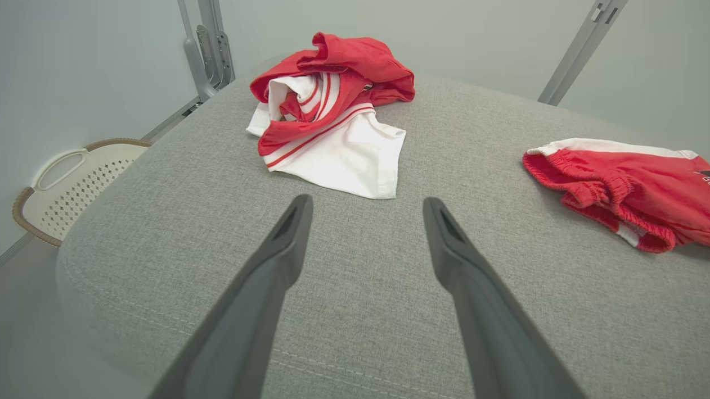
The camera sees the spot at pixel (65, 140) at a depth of 48.2 centimetres.
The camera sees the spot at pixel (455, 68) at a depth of 68.6 centimetres.
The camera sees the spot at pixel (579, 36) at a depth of 57.6 centimetres.
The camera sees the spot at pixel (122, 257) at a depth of 20.5 centimetres.
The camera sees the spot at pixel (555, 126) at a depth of 36.7 centimetres.
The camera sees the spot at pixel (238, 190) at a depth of 24.0 centimetres.
